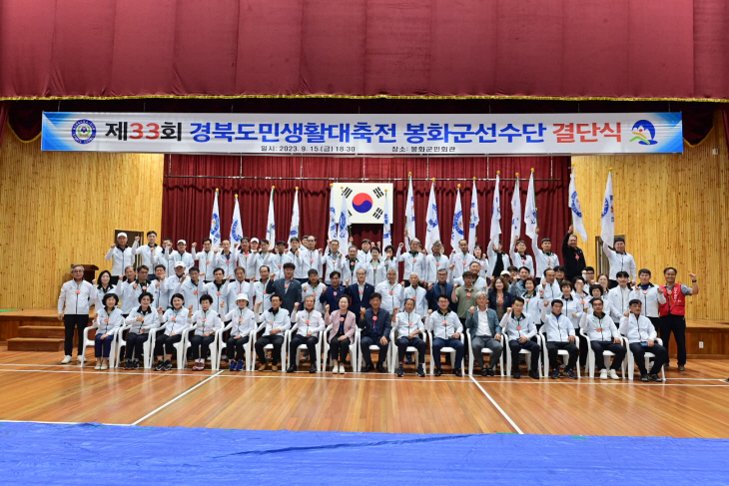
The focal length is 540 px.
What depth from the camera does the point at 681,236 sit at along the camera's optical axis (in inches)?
440

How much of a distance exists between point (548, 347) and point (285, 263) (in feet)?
14.6

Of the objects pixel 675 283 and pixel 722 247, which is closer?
pixel 675 283

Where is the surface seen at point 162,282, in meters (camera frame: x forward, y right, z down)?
(9.29, -3.49, 0.69)

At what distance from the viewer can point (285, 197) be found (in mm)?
15289

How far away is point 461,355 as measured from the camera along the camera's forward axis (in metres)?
8.19

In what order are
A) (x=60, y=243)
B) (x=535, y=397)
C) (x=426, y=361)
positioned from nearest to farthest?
(x=535, y=397) < (x=426, y=361) < (x=60, y=243)

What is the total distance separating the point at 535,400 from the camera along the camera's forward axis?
654 cm

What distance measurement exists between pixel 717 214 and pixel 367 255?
710 cm

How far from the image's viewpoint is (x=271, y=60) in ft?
34.5

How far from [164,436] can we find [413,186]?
11337 mm

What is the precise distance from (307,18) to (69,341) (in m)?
7.26

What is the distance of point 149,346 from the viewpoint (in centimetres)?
846

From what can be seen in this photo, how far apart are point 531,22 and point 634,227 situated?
16.4 feet

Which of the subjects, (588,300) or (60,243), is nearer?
(588,300)

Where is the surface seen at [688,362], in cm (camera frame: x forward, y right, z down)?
(966, 581, 215)

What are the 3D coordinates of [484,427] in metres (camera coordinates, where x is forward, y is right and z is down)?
(5.34, 1.19, 1.83)

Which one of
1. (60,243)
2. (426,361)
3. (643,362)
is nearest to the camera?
(643,362)

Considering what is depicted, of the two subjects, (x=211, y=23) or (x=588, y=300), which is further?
(x=211, y=23)

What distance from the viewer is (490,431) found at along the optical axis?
5195 mm

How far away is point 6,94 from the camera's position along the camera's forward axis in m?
10.6

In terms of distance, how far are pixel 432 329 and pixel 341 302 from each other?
1519 millimetres

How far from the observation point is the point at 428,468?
4141 millimetres
